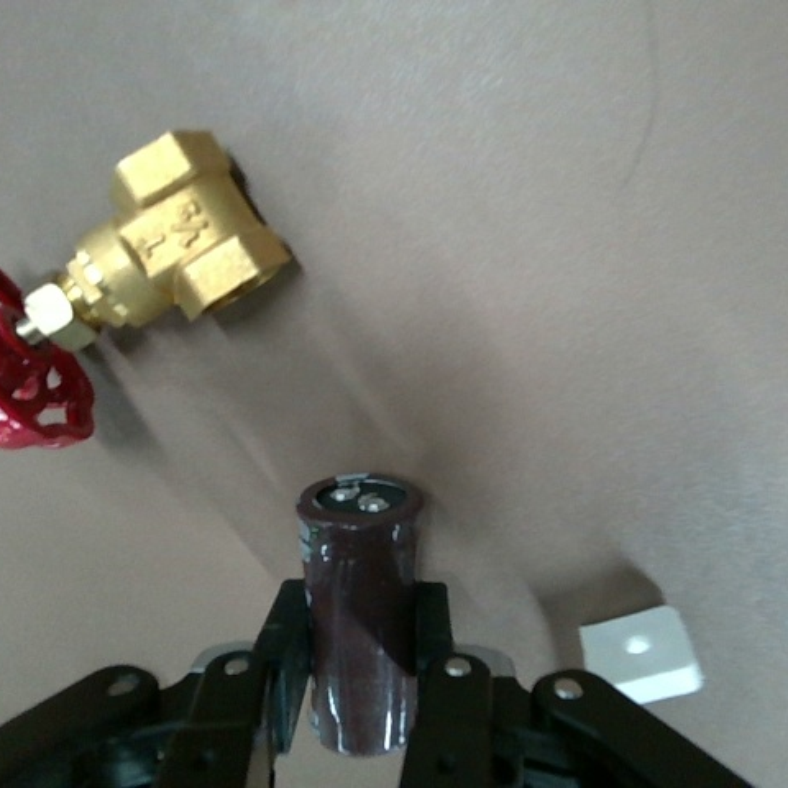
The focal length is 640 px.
Grasp planning: width of the dark brown electrolytic capacitor @ x=358, y=609 in m? -> 0.023m.
longest dimension the dark brown electrolytic capacitor @ x=358, y=609
Answer in m. -> 0.067m.
From the dark brown electrolytic capacitor @ x=358, y=609, how far is the red handwheel @ x=61, y=391 in m? -> 0.085m.
